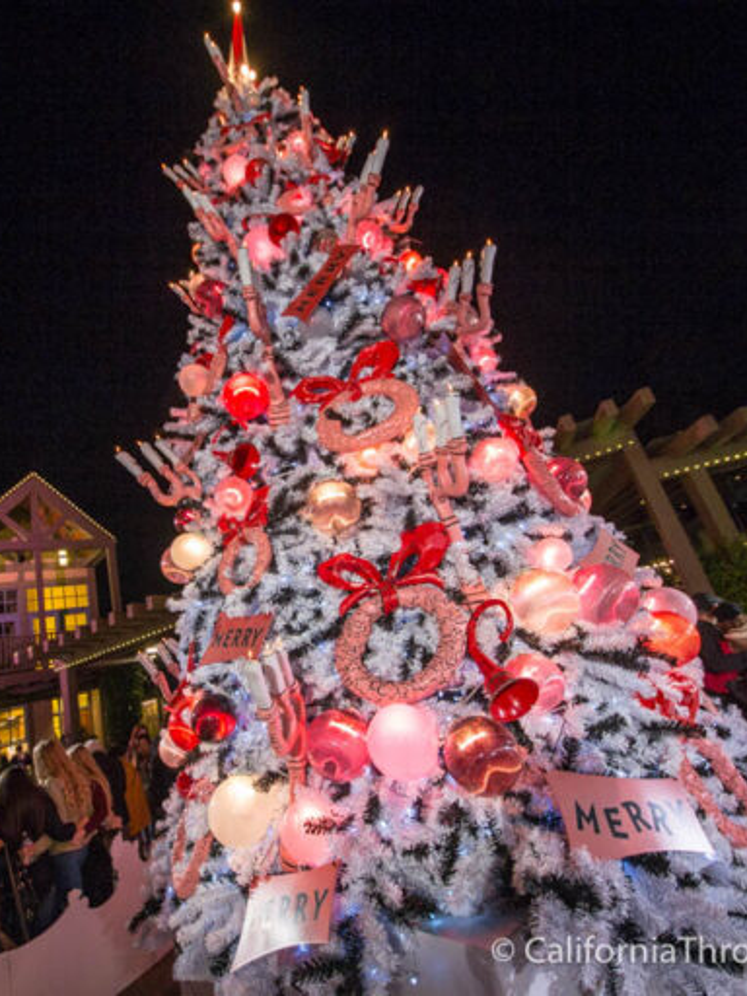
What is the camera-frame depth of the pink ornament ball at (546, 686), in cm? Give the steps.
Opposite edges: (522, 652), (553, 710)
Real size across the view: about 25.1 cm
Size in the image = sqrt((553 - 522)^2 + (710 - 652)^2) = 66 px
Focal length: about 530 px
Depth = focal length * real size / size in the image = 530 * 25.1 / 66 = 201.6 cm
